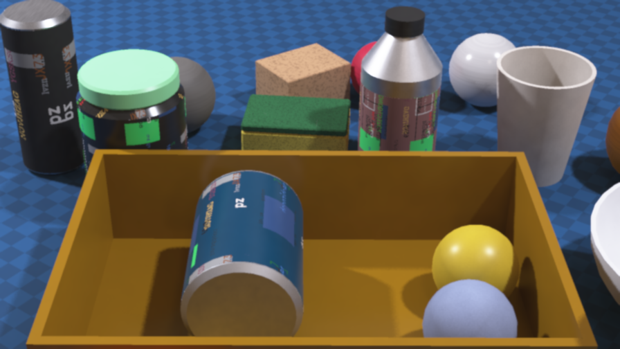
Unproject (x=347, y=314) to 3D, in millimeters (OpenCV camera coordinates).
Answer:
(24, 92, 637)

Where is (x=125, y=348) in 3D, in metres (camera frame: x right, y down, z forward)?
(-0.097, 0.091, 0.505)

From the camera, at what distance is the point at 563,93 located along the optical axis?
720 millimetres

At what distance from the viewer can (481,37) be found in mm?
865

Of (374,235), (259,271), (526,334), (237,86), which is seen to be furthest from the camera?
(237,86)

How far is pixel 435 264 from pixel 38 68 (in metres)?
0.334

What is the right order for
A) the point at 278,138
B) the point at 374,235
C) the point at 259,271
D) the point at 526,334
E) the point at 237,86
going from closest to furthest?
the point at 259,271
the point at 526,334
the point at 374,235
the point at 278,138
the point at 237,86

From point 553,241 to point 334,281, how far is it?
0.515 feet

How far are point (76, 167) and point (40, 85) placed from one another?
0.081 m

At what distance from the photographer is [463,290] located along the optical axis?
570mm

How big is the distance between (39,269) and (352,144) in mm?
289

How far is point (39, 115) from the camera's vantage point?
2.456 ft

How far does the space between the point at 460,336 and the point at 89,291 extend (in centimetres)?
24.1

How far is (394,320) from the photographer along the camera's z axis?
2.073ft

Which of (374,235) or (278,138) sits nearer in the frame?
(374,235)

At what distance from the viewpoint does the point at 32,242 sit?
0.705m

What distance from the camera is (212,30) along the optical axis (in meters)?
1.034

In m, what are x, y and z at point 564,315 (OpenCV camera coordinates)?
(0.145, 0.080, 0.546)

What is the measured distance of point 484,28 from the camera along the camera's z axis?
104.5 cm

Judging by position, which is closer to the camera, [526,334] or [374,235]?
[526,334]

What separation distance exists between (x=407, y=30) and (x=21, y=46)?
289mm

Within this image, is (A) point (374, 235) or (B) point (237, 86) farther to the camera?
(B) point (237, 86)

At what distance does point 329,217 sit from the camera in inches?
27.44
